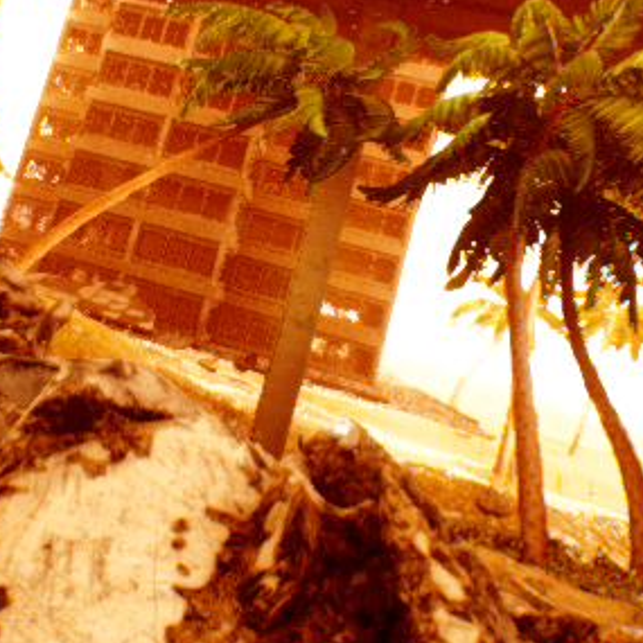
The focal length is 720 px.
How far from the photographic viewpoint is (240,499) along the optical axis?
4471 mm

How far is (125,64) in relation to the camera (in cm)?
4087

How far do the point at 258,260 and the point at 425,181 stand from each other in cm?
2634

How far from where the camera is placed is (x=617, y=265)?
1901 cm

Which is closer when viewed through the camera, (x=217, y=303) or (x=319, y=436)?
(x=319, y=436)

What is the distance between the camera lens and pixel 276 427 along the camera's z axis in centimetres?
2470

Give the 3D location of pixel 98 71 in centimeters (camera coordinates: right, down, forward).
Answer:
(-1266, -1421, 3799)

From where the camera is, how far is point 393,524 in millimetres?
4143

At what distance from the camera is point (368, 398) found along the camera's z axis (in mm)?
38201

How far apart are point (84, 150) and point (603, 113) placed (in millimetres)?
29707

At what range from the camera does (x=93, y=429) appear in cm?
466

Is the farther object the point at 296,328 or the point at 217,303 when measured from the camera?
the point at 217,303

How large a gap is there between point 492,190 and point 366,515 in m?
15.3

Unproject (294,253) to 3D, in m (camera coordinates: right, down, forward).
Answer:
(-1.81, -4.18, 43.47)

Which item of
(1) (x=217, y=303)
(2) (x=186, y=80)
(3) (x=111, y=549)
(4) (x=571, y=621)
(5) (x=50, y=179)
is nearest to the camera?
(3) (x=111, y=549)

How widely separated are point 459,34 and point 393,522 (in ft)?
100

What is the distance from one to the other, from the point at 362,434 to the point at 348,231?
43.1m

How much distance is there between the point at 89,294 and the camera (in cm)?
3508

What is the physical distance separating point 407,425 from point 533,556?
20618 millimetres

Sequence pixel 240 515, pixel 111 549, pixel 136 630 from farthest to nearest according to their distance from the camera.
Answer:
pixel 240 515, pixel 111 549, pixel 136 630

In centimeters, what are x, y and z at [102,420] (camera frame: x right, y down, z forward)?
(-146, 64, 474)

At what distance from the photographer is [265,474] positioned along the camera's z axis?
478 centimetres

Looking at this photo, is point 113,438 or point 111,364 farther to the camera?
point 111,364
